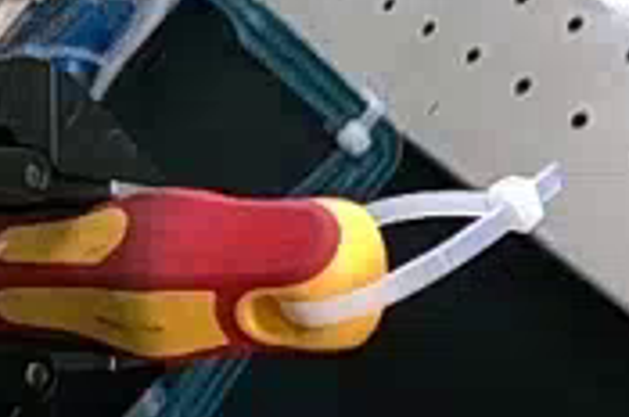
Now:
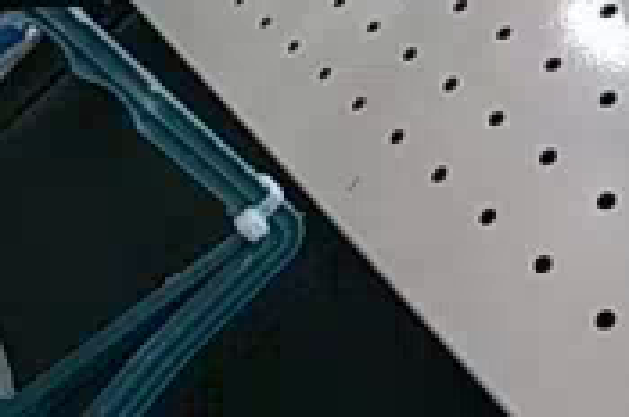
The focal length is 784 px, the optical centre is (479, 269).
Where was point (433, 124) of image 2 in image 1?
[509, 37]
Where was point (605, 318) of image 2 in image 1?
out of view
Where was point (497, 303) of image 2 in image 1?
[602, 203]
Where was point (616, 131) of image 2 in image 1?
out of view
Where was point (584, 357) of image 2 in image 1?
out of view
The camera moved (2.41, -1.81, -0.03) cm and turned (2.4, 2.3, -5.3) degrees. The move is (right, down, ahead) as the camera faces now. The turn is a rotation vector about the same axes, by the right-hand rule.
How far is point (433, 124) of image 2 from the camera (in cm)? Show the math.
Match in image 1: (509, 37)
Lens distortion: small
Without the rotation = (509, 37) rotated by (-2.4, -2.3, 5.3) degrees = (497, 75)
Parallax in x = 497 − 433 = 64 px
Pixels from centre = 497 − 479 = 18 px
Depth = (focal length × move right − pixels from centre × move ahead) ÷ parallax = (784 × 2.41 − 18 × (-0.03)) ÷ 64 = (1889.44 − (-0.54)) ÷ 64 = 1889.98 ÷ 64 = 29.5 cm
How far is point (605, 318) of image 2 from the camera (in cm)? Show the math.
Match in image 1: out of view, so can't triangulate
Depth ≈ 23.6 cm
